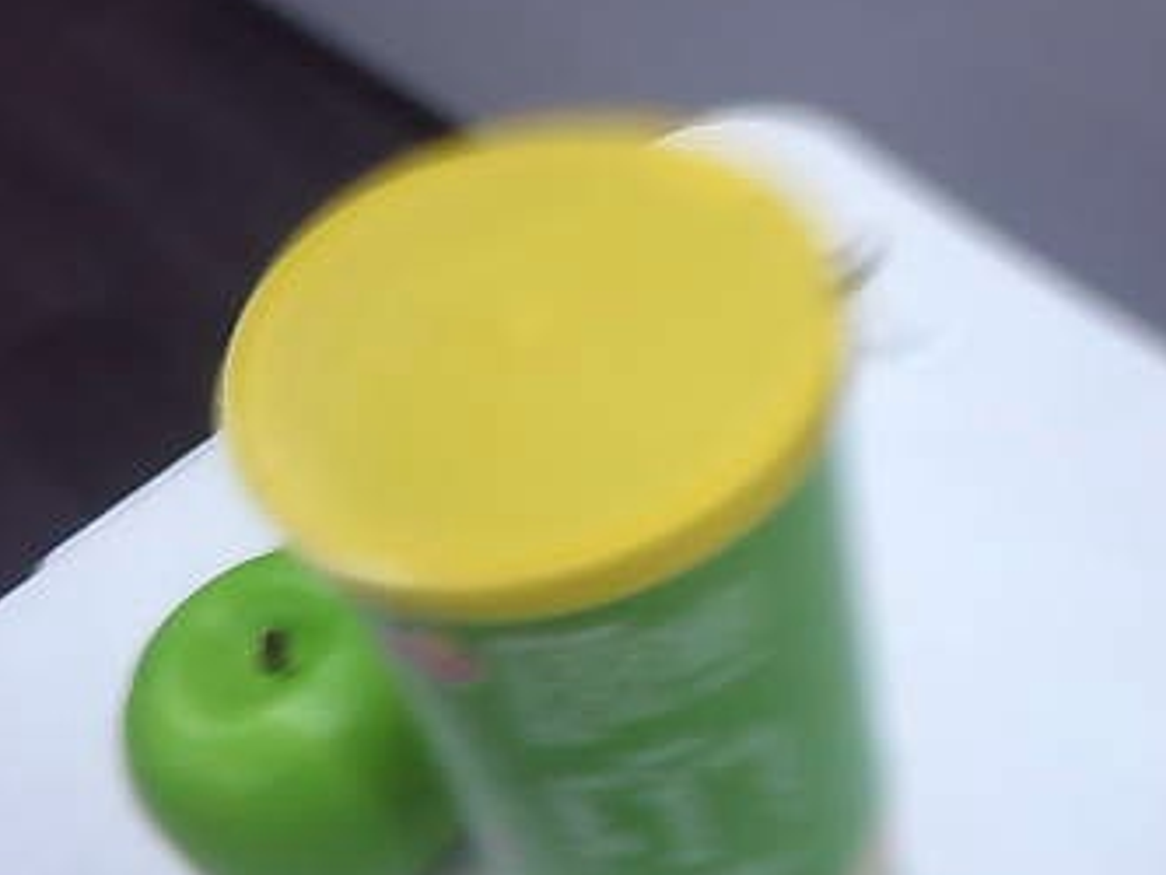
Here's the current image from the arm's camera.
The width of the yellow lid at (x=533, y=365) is seven centimetres.
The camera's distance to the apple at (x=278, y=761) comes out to thirty-three centimetres.
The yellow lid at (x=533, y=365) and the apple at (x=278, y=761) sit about eighteen centimetres from each other.
